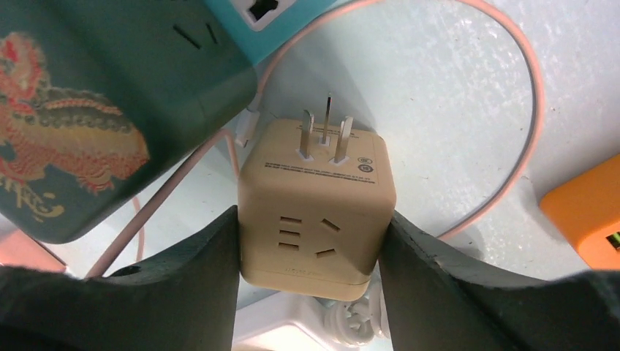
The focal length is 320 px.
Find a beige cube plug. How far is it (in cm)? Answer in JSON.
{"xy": [316, 205], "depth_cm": 10.7}
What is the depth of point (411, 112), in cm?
14.5
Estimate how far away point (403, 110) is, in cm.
14.5
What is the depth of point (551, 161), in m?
0.150
